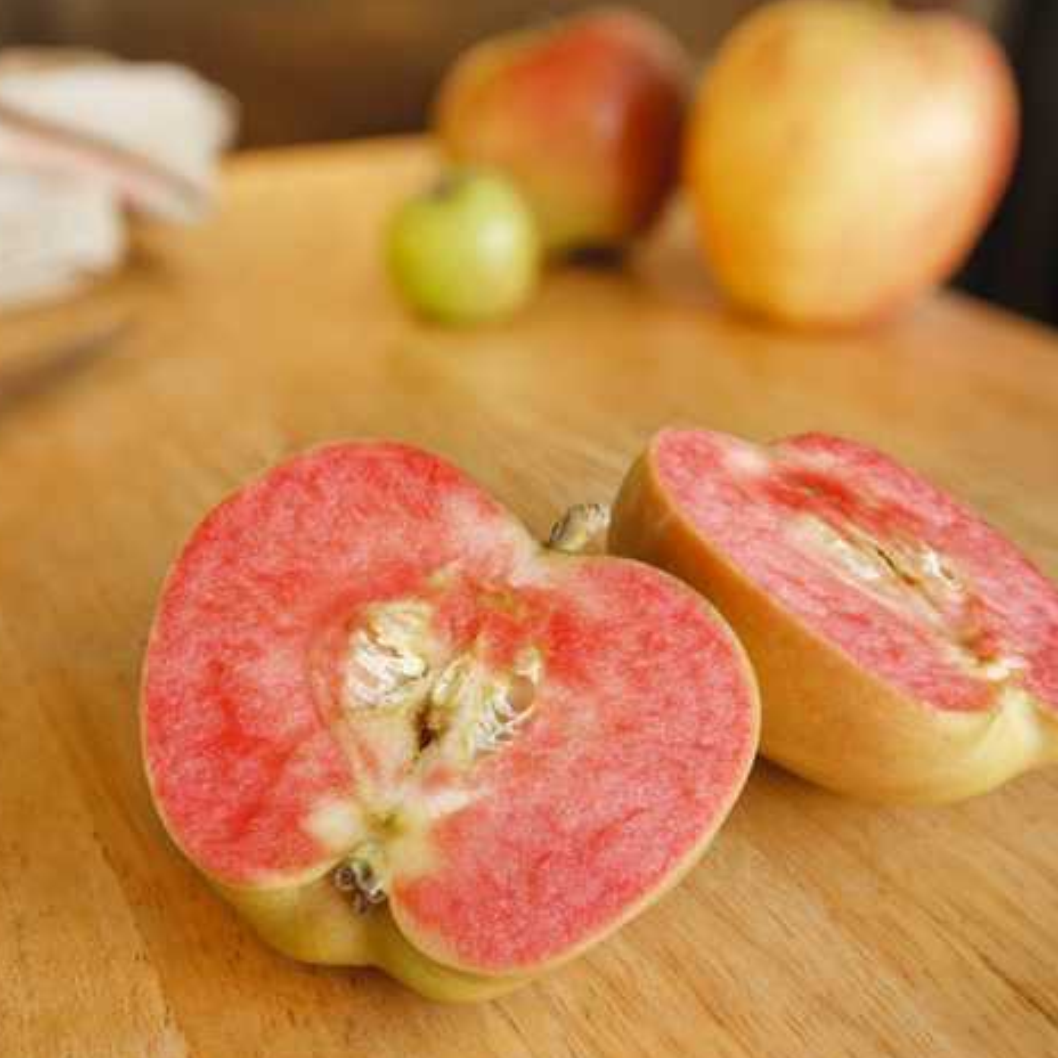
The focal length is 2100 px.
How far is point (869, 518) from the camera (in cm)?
29.5
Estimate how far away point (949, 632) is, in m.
0.28
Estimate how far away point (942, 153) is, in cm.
40.9
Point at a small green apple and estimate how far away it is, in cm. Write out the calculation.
Pixel: (466, 249)
Endpoints: (407, 299), (521, 197)
Span in the image = √((521 - 407)² + (299 - 197)²) = 153 px
Actual span ≈ 3.1 cm
Distance = focal length × actual span / span in the image = 2100 × 3.1 / 153 = 42.5 cm
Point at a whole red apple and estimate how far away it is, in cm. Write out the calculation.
Pixel: (847, 156)
Endpoints: (723, 288), (970, 23)
Span in the image = √((970 - 723)² + (288 - 23)²) = 362 px
Actual span ≈ 7.1 cm
Distance = focal length × actual span / span in the image = 2100 × 7.1 / 362 = 41.2 cm
